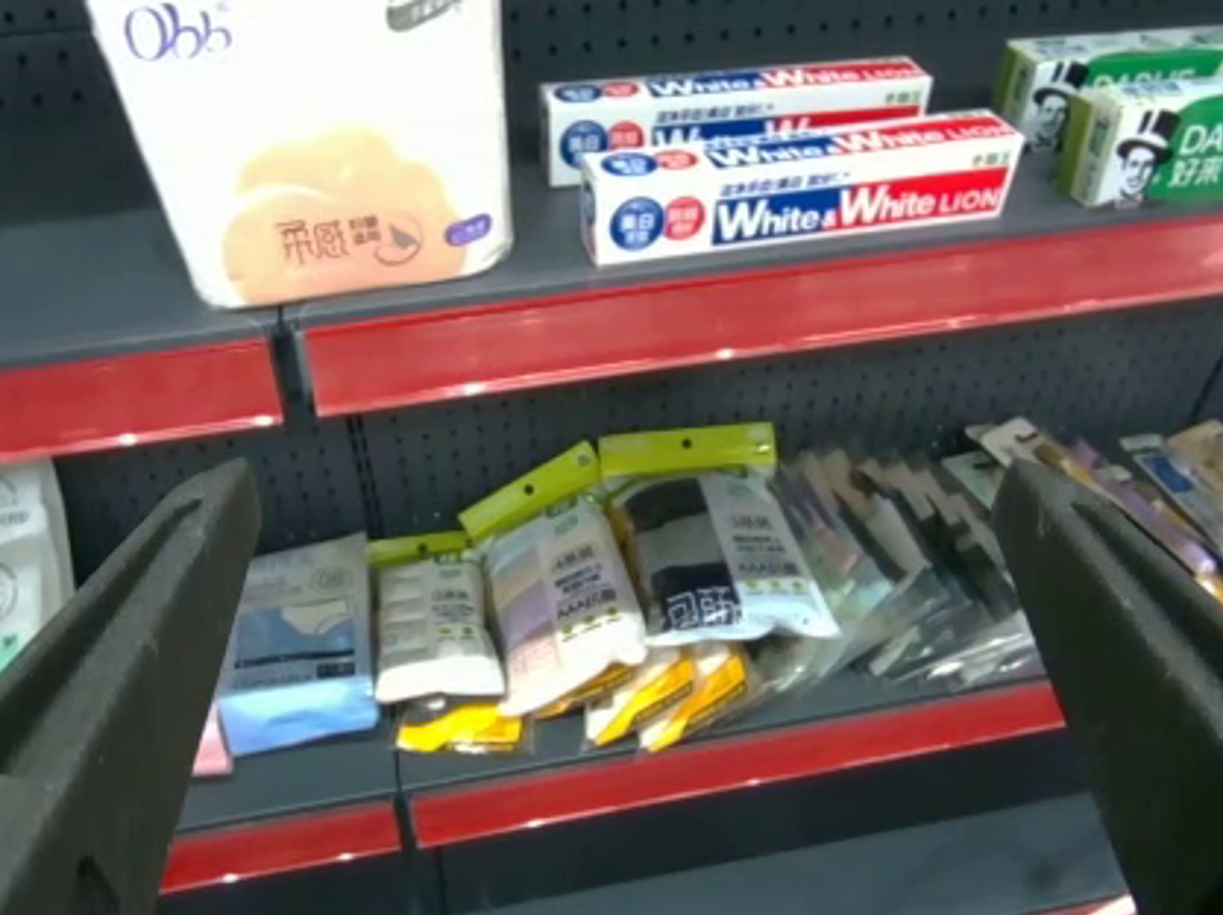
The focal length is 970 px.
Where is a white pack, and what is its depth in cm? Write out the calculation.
Location: (309, 104)
Opposite edges: (146, 155), (506, 131)
Apparent span = sqrt((506 - 146)^2 + (155 - 131)^2) = 361 px
Actual span: about 15.2 cm
Distance from the camera = focal length * actual span / apparent span = 970 * 15.2 / 361 = 40.8 cm
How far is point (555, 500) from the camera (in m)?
0.849
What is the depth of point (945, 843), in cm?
108.9
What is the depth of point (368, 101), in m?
0.398
